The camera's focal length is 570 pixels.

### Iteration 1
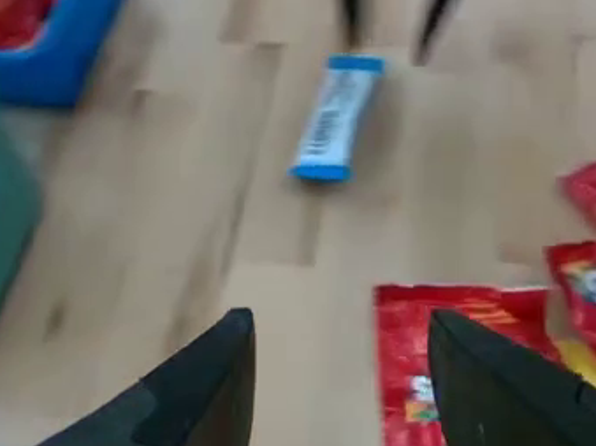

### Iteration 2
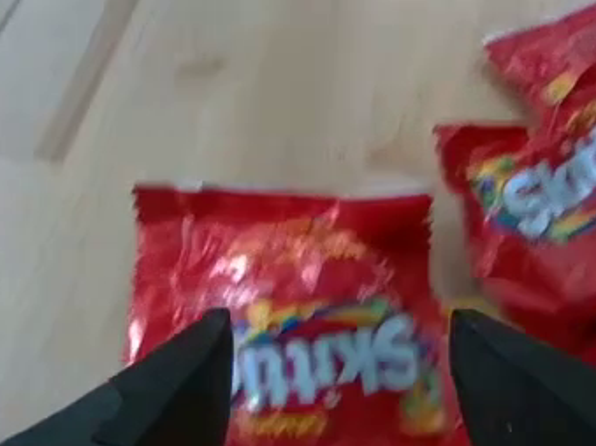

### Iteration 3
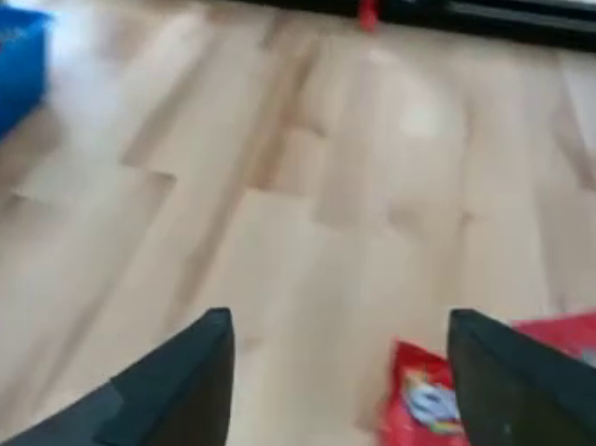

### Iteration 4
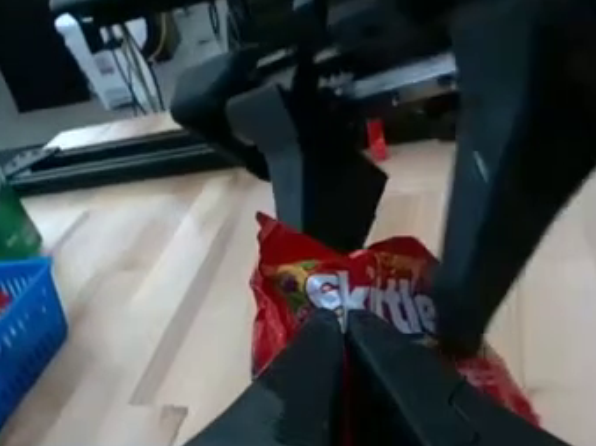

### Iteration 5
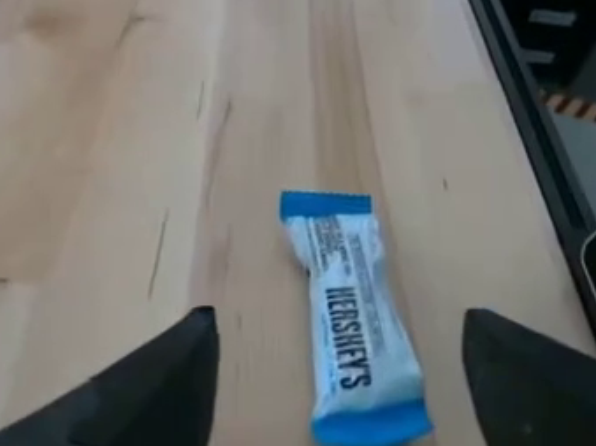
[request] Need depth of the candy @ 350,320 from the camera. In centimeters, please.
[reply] approx. 16.3 cm
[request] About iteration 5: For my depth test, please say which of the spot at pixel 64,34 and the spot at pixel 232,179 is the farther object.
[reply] the spot at pixel 64,34
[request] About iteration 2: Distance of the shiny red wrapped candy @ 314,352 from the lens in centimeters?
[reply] approx. 12.2 cm
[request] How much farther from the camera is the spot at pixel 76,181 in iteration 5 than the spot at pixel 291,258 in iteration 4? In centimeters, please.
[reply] 8.4 cm
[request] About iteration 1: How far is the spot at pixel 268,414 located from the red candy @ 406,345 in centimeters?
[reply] approx. 7.0 cm
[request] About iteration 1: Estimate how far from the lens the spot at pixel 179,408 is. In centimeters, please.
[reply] approx. 6.7 cm
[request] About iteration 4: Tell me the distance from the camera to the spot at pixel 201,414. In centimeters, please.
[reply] approx. 30.9 cm
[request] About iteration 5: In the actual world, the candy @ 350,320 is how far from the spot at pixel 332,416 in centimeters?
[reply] approx. 2.7 cm
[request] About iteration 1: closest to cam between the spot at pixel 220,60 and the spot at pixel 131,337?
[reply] the spot at pixel 131,337
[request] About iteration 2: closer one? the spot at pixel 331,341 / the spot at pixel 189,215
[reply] the spot at pixel 331,341
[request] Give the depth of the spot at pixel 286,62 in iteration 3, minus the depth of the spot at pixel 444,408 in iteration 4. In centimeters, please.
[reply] 40.8 cm
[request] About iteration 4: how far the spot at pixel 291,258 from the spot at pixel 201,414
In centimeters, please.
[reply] approx. 21.7 cm
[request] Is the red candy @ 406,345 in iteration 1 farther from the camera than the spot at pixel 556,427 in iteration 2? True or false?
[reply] true
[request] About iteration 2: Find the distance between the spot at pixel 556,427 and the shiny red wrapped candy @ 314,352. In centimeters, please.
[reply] approx. 5.9 cm
